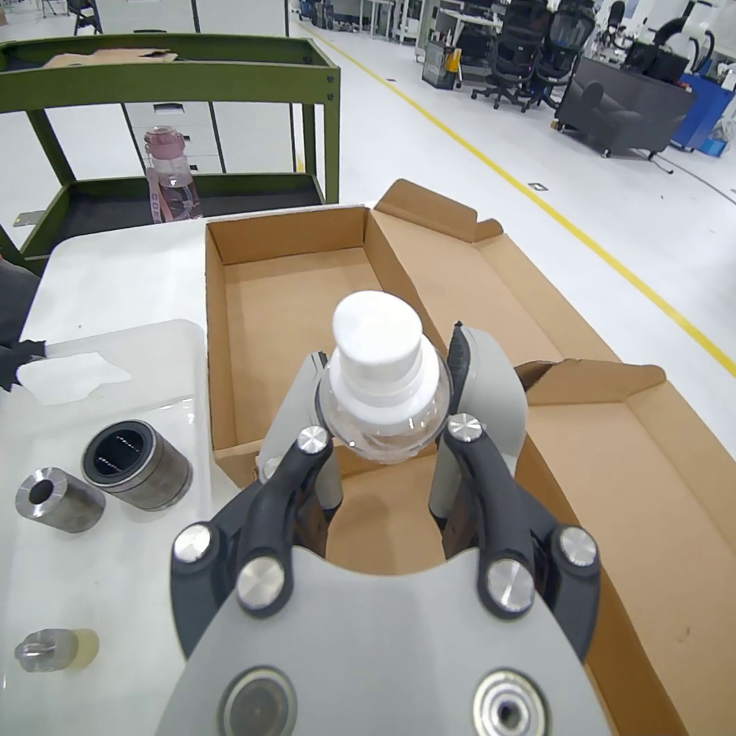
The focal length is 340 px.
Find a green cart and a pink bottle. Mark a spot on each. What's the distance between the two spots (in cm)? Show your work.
Green cart: pixel (173, 71), depth ~ 47.6 cm
Pink bottle: pixel (171, 177), depth ~ 74.1 cm
Difference across the image ~ 18.3 cm
Depth difference = 74.1 - 47.6 = 26.5 cm
Distance = sqrt(difference across the image**2 + depth difference**2) = sqrt(18.3**2 + 26.5**2) = 32.2 cm
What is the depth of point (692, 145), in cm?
328.9
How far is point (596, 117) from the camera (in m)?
2.795
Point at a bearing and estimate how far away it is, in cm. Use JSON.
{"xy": [137, 463], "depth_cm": 22.8}
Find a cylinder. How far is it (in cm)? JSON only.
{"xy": [59, 499], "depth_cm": 22.3}
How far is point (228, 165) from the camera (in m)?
1.773
